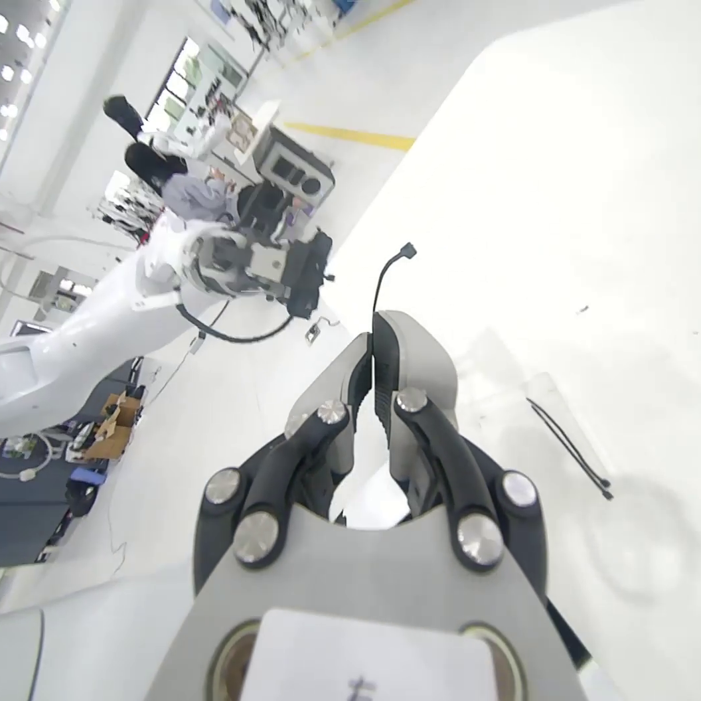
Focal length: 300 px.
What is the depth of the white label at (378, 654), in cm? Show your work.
Physical span ≈ 3.6 cm
Opposite edges: (253, 654), (490, 654)
Span in the image = 490 − 253 = 237 px
Depth = focal length × physical span / span in the image = 300 × 3.6 / 237 = 4.6 cm
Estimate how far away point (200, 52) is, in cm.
511.6
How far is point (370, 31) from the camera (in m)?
3.189
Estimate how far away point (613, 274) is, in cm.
28.3
